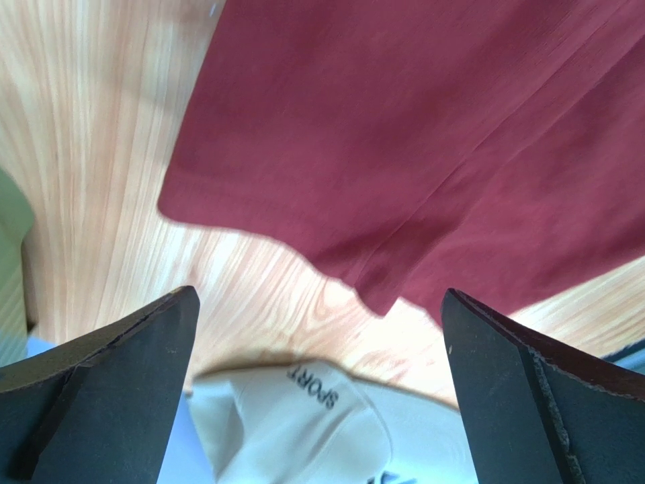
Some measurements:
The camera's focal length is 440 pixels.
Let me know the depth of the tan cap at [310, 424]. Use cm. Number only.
30.8
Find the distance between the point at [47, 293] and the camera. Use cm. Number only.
31.2
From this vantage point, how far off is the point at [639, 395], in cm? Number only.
6.3
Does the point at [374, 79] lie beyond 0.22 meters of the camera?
Nope.
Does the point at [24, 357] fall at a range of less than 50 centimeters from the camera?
Yep.
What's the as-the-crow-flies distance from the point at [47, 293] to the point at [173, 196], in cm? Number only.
18.6
